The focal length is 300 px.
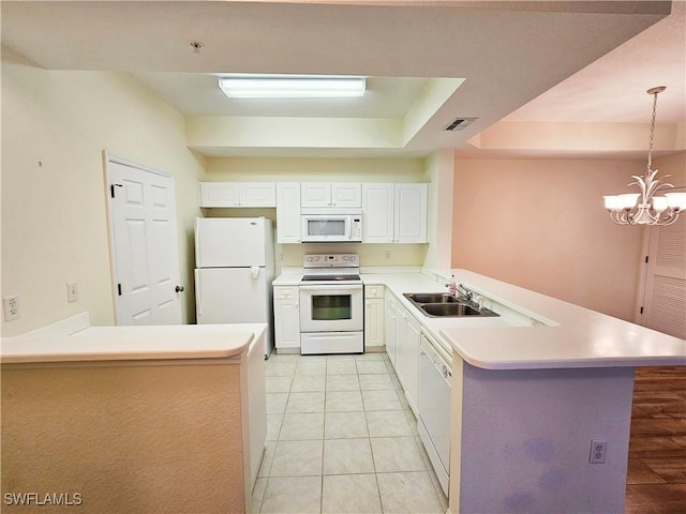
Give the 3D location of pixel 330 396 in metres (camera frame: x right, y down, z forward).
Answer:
(-0.11, 1.25, 2.63)

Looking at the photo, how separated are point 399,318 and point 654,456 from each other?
1879mm

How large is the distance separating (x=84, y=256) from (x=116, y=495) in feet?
4.25

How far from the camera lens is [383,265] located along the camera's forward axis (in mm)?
4035

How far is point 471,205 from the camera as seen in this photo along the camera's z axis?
13.5 feet

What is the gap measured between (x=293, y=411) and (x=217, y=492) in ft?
3.47

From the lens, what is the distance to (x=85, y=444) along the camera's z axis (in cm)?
133

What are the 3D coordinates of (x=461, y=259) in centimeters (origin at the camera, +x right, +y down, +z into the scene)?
(168, 4, 420)

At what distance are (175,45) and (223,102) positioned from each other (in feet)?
5.14

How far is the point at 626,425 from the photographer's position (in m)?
1.34

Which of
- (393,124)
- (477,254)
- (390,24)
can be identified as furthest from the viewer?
(477,254)

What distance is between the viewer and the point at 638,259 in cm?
425

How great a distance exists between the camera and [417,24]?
1216 millimetres

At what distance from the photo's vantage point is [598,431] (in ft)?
4.40

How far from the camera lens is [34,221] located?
58.4 inches

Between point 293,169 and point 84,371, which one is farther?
point 293,169

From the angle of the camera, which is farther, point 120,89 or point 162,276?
point 162,276

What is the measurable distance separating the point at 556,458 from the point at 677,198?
261 centimetres

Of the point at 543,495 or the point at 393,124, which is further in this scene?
the point at 393,124

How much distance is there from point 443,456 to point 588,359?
0.90 meters

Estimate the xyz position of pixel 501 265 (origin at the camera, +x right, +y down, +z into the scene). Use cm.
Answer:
(225, 11, 420)

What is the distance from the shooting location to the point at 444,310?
2.56 m

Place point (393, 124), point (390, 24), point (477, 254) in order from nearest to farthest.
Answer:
point (390, 24) → point (393, 124) → point (477, 254)
